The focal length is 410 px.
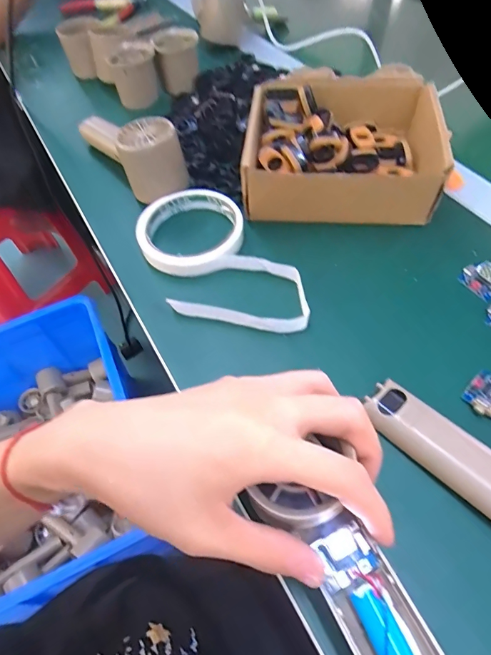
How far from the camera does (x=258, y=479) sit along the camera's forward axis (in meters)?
0.182

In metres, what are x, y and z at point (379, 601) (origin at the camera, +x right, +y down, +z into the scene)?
(0.060, 0.123, 0.184)

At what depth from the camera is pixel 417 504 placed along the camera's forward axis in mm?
244

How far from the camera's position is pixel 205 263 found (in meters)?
0.344

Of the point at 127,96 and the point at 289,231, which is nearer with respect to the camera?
the point at 289,231

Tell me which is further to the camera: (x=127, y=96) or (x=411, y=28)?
(x=411, y=28)

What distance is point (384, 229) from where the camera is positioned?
0.355 metres

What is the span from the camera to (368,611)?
0.184m

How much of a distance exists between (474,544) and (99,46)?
0.633 metres

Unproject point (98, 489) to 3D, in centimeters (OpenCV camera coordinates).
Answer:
(-6.5, 7.1, 18.0)

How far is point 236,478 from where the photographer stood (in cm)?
18.0

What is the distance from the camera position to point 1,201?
802 mm

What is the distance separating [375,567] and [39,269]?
145.4 centimetres

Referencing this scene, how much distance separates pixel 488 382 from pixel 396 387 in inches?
2.41

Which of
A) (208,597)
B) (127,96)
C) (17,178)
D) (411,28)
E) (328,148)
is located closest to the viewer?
(208,597)

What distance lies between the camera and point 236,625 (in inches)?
12.68

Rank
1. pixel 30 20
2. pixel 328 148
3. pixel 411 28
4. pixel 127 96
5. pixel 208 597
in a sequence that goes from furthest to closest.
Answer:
pixel 411 28
pixel 30 20
pixel 127 96
pixel 328 148
pixel 208 597

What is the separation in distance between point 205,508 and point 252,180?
259 mm

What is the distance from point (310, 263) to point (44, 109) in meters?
0.592

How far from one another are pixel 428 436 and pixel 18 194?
2.746 ft

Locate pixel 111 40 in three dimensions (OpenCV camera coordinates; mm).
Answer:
(-170, -364, 520)

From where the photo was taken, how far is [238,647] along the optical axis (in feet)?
1.036

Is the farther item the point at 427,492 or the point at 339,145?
the point at 339,145
